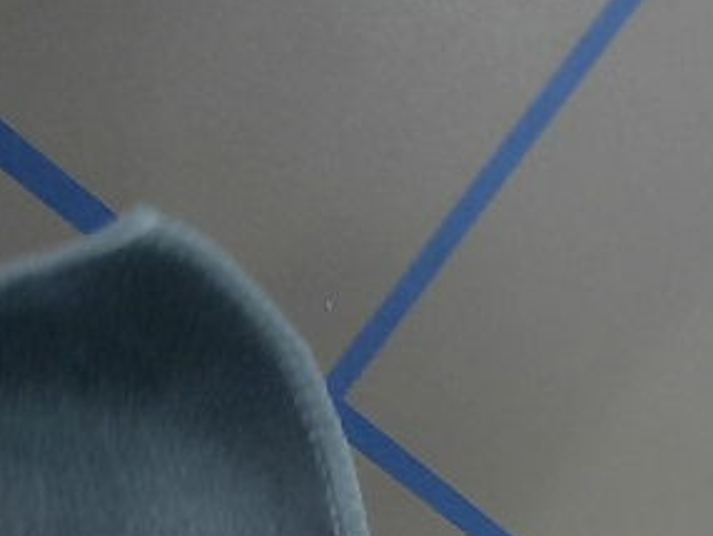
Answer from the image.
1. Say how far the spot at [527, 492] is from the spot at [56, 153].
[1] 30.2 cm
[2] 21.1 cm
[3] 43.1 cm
[2] 21.1 cm
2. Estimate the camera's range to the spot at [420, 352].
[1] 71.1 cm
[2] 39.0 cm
[2] 39.0 cm
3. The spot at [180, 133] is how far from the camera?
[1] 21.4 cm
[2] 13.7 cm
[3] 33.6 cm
[3] 33.6 cm
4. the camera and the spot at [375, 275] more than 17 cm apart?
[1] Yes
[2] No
[1] Yes
